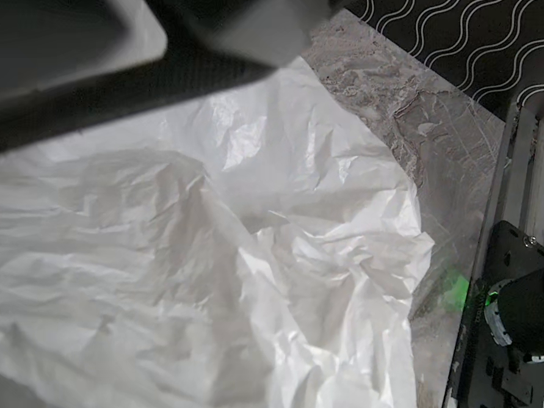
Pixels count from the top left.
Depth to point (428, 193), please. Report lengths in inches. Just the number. 16.5
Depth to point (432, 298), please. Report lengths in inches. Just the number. 14.2
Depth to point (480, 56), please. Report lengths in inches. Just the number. 20.9
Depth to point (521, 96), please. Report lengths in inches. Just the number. 21.2
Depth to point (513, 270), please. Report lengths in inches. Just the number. 15.5
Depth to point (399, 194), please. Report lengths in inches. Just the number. 7.3
